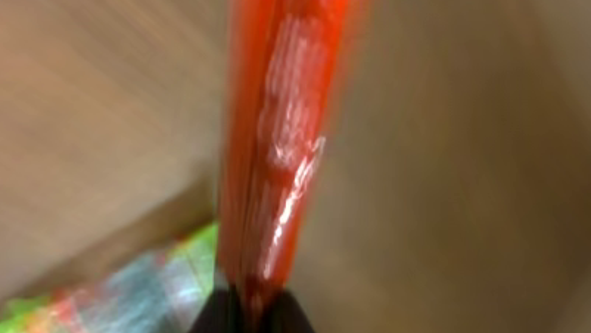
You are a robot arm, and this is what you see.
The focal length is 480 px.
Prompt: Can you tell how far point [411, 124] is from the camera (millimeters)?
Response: 389 millimeters.

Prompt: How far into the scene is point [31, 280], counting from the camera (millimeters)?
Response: 255 millimeters.

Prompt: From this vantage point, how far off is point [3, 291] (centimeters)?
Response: 25 centimeters.

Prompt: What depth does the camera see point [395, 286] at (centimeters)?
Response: 44 centimeters.

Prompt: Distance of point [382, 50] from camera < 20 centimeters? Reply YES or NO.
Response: NO.

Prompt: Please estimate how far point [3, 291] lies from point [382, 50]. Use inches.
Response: 11 inches.

